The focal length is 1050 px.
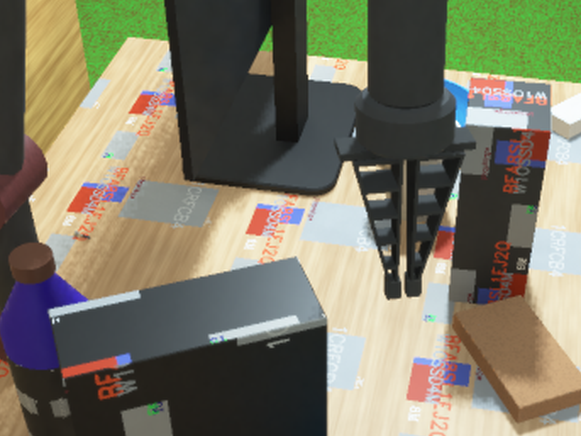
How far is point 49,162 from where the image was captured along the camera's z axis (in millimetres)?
1171

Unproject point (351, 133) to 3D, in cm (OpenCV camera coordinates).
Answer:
(6.9, -9.5, 118.9)

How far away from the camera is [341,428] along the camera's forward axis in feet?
2.81

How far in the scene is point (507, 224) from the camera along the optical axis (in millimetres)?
909

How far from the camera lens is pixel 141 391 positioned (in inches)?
24.77

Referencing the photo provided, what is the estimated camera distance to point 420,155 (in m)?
0.67

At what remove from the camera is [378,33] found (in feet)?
2.11

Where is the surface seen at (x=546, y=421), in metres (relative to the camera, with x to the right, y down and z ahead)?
(0.213, 0.169, 0.856)

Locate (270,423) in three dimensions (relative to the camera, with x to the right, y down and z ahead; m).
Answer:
(-0.013, 0.134, 0.682)

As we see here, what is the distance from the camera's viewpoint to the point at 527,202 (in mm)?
891

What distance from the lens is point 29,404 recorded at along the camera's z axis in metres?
0.79

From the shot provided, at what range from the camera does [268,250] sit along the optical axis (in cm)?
104.2
